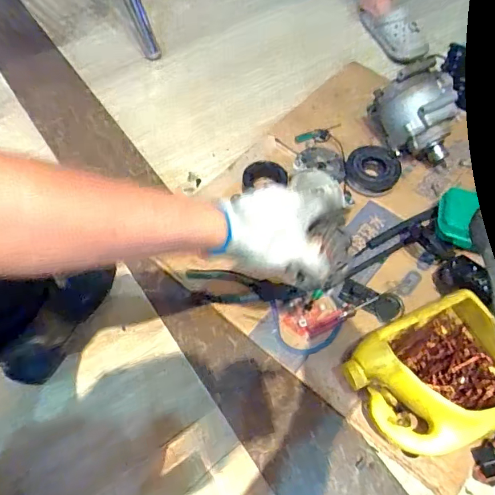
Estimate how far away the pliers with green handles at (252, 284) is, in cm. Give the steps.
Edge pixels: (194, 293), (304, 294)
Physical size ≈ 18.6 cm
Apparent size = sqrt((304 - 194)^2 + (294 - 293)^2) = 110 px
Focal length ≈ 440 px
Distance from the camera = focal length * physical size / apparent size = 440 * 18.6 / 110 = 74.4 cm
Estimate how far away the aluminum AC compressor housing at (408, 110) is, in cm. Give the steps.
Edge pixels: (432, 55), (432, 164)
Physical size ≈ 21.3 cm
Apparent size = 164 - 55 = 109 px
Distance from the camera = focal length * physical size / apparent size = 440 * 21.3 / 109 = 86.0 cm
